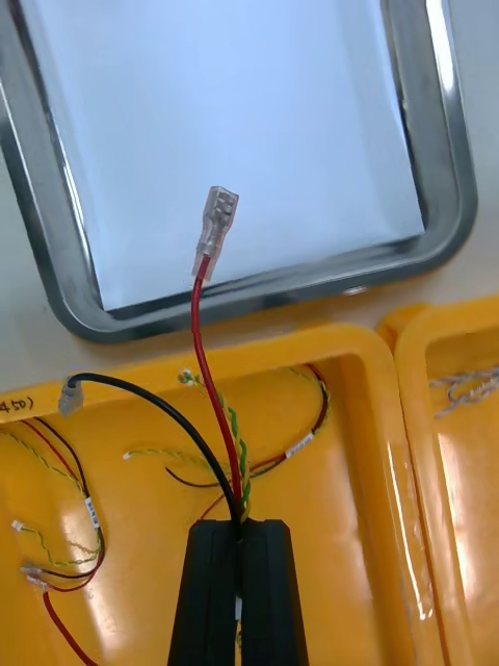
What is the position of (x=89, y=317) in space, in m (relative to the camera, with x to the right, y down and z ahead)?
(-0.096, -0.009, 0.260)

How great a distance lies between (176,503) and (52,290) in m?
0.173

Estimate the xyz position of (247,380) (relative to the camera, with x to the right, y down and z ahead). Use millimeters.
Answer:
(5, 33, 283)

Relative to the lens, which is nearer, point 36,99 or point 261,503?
point 36,99

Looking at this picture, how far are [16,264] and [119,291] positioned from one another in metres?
0.077

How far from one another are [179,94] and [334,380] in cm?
20.9

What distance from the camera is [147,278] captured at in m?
0.272

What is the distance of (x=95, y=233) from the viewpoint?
0.270m

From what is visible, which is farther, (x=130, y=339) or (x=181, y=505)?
(x=181, y=505)

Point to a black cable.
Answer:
(157, 401)

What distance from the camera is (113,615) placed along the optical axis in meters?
0.321

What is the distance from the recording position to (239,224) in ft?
0.863

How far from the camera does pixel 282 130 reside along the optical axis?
253 millimetres

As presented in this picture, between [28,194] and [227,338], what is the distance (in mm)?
149

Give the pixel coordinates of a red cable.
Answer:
[205, 364]

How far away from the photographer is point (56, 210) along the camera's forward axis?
0.255 m

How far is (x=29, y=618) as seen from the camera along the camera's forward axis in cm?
32.0

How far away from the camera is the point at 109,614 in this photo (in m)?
0.321
